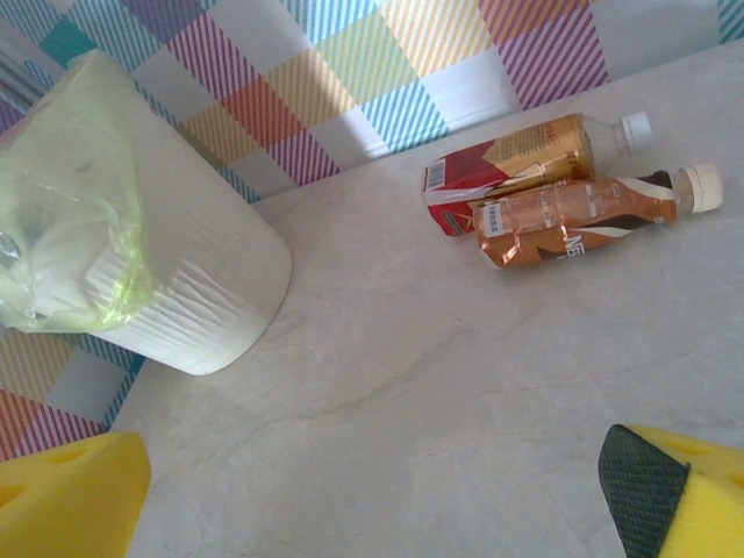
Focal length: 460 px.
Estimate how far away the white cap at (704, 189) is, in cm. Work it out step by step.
Real size: about 3.1 cm
Edge pixels: (699, 166), (710, 210)
Size in pixels = sqrt((710 - 699)^2 + (210 - 166)^2) = 45 px
Depth = focal length * real size / size in pixels = 460 * 3.1 / 45 = 31.7 cm
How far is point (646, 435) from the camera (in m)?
0.08
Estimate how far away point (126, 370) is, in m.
0.73
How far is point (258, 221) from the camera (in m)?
0.56
